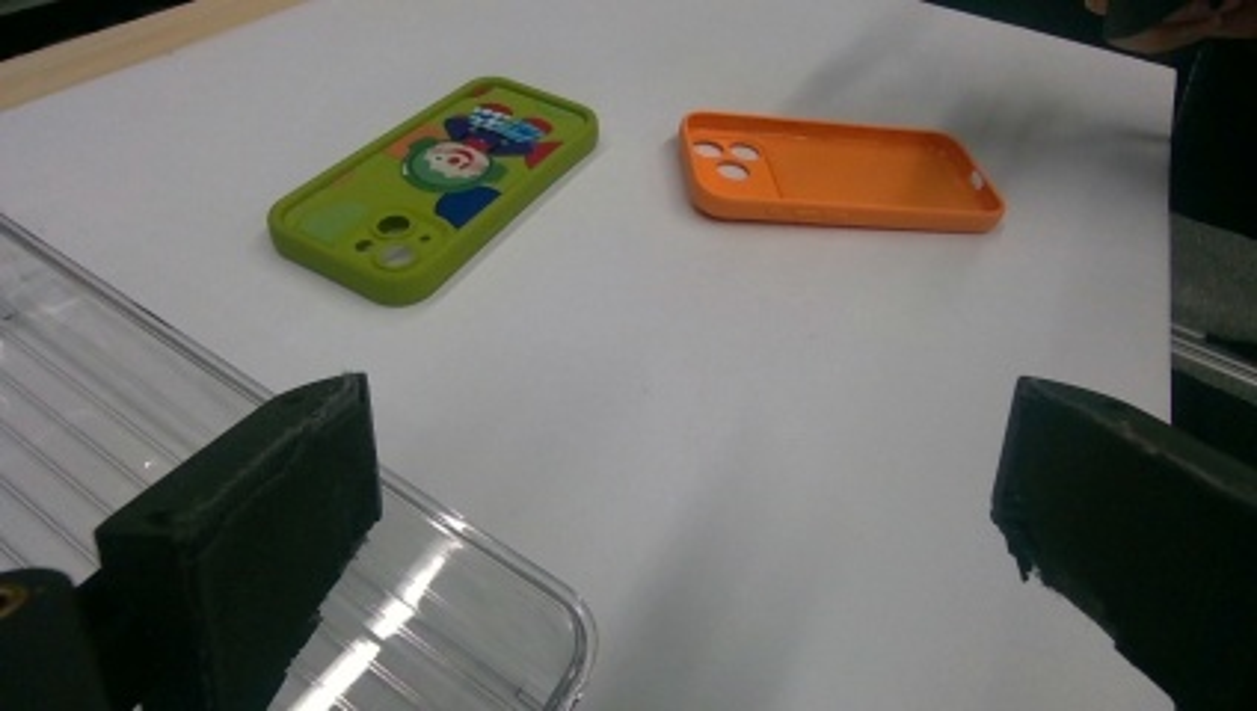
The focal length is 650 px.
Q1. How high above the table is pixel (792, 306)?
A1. 0.0 inches

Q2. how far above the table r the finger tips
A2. 3.5 inches

